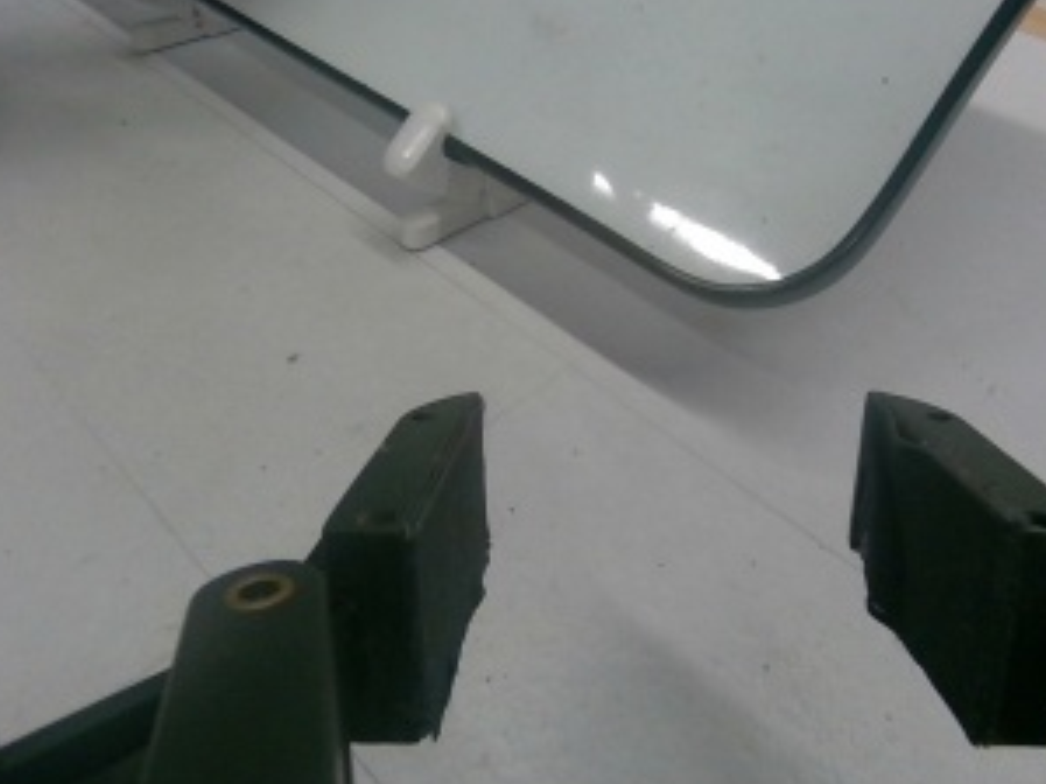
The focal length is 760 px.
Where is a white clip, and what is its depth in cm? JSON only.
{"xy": [474, 201], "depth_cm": 22.4}
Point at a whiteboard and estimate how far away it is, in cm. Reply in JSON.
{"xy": [722, 120], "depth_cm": 17.2}
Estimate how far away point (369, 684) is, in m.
0.073
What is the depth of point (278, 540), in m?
0.158
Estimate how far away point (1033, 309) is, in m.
0.219
